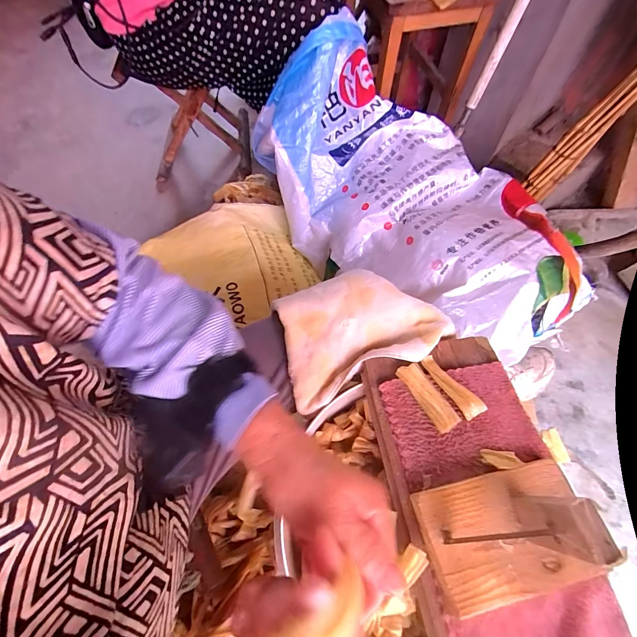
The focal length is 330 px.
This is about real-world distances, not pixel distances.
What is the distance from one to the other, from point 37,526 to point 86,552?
53 mm

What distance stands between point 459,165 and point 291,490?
0.683 m

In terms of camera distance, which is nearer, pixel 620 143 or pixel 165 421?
pixel 165 421

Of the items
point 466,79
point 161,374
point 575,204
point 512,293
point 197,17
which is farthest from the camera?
point 575,204

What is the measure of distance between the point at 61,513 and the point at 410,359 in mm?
319

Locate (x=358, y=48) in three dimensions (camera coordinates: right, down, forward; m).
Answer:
(0.070, -0.475, 0.580)

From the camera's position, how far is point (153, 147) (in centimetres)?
110.6

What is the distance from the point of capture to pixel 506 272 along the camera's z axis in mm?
547

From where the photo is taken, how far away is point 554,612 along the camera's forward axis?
279mm

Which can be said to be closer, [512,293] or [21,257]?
[21,257]

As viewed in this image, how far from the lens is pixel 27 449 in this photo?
180mm

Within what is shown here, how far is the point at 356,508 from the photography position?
0.702 feet

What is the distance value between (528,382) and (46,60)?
198.5 centimetres

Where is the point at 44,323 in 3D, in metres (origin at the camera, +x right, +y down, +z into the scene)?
(-0.182, 0.003, 0.217)

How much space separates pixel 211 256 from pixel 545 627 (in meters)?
0.692

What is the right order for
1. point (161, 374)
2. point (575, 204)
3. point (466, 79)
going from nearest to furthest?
point (161, 374)
point (466, 79)
point (575, 204)

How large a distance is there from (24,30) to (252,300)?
170.7 centimetres

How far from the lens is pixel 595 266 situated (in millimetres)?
820

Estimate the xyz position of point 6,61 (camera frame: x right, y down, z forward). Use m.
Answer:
(-1.258, -1.035, 1.304)

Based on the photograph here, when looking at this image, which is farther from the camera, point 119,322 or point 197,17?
point 197,17

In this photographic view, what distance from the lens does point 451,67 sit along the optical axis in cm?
82.8

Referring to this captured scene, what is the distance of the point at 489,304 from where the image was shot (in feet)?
1.746

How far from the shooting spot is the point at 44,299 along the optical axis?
0.207 metres
